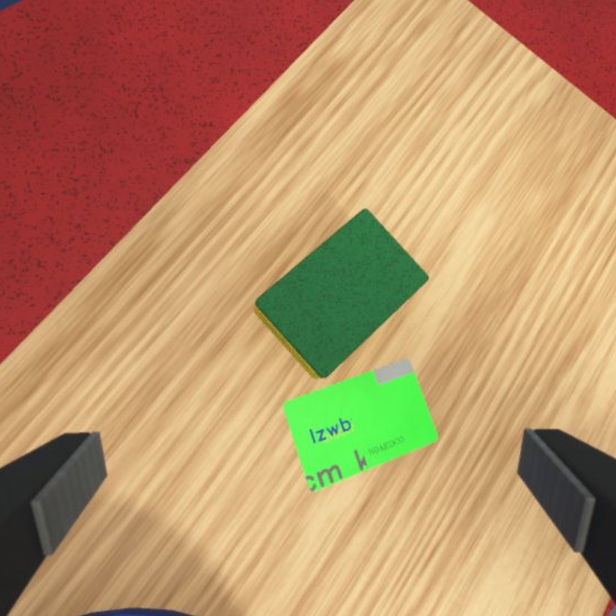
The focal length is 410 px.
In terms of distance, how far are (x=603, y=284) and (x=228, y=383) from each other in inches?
10.76

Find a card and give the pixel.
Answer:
[359,423]

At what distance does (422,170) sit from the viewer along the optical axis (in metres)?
0.289

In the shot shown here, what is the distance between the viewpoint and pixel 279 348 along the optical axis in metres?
0.250

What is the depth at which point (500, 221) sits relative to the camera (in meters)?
0.291

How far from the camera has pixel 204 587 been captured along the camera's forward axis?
220 mm

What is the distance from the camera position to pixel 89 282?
23.9 cm

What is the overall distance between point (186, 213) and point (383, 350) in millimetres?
151

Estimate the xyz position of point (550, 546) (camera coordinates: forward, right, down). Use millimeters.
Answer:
(255, 151, 149)

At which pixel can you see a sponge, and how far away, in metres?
(340,294), 0.231 metres

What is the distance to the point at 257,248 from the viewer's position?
25.9cm

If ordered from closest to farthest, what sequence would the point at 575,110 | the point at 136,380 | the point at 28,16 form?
the point at 136,380, the point at 28,16, the point at 575,110

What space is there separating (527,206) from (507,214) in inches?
0.72

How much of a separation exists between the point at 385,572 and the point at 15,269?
0.906 feet

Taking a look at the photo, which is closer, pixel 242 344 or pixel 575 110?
pixel 242 344

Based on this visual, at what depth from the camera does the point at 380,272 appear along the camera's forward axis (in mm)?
237

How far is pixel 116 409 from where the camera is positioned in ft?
0.750

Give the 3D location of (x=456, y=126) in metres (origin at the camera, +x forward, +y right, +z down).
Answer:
(0.300, 0.109, -0.134)

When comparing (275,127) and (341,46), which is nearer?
(275,127)
